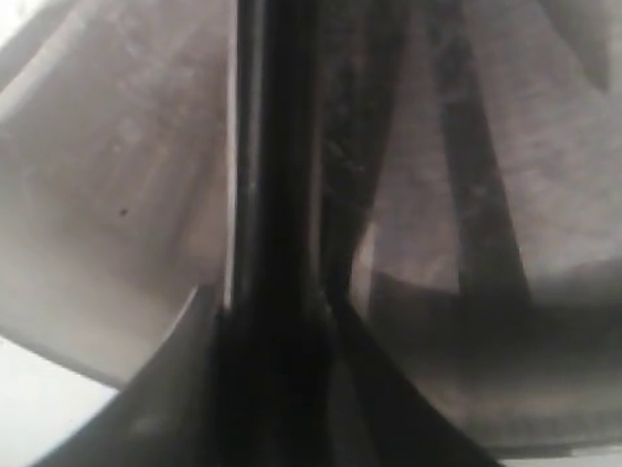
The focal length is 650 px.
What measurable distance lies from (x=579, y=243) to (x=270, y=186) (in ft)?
0.195

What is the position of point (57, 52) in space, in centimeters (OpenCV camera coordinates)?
(-4.7, -3.3, 11.6)

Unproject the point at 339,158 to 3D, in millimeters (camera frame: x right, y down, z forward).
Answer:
(5, -14, 119)

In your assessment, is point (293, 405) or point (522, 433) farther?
point (522, 433)

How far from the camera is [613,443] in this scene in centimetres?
14.2

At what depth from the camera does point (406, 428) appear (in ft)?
0.253

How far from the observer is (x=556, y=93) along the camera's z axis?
11.0 cm

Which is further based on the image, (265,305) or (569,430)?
(569,430)

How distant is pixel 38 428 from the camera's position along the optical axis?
171 mm

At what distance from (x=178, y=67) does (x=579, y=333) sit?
9.3 centimetres

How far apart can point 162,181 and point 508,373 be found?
8.1 cm

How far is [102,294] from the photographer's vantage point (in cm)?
14.5

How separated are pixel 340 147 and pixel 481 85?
2.6 cm

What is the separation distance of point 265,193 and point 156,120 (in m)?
0.032

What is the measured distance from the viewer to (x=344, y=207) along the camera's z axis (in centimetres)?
12.4

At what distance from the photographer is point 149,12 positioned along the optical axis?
11.0cm

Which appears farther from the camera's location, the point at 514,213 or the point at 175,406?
the point at 514,213

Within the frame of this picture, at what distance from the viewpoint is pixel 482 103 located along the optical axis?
0.113 meters

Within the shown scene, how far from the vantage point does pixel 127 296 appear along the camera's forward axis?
144mm

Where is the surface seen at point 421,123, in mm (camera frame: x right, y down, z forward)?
(19, -19, 115)
